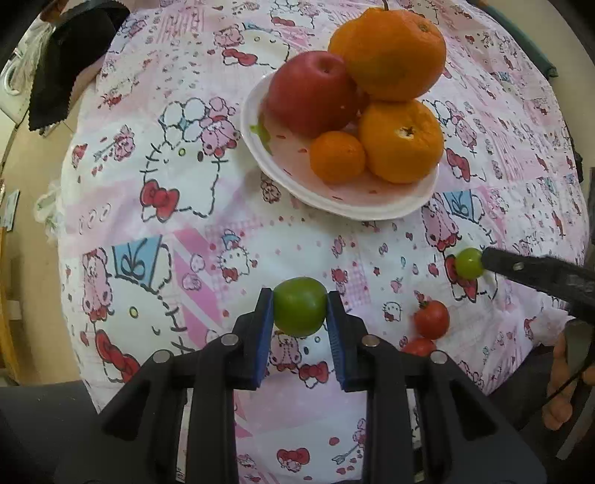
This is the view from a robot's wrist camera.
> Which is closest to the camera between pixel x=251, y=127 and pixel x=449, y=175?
Pixel x=251, y=127 is the nearer one.
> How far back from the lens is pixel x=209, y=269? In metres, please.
I'd estimate 0.158m.
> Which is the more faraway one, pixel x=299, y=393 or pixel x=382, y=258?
Pixel x=382, y=258 is more distant.
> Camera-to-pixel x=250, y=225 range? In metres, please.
Approximately 0.173m.
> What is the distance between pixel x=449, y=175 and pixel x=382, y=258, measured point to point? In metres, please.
Somewhere around 0.144m.
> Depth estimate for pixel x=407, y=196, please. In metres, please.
Estimated at 0.184m.
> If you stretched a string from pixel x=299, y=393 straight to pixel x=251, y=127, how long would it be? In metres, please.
It comes to 0.216m.
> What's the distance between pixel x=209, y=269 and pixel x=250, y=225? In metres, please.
Approximately 0.046m.
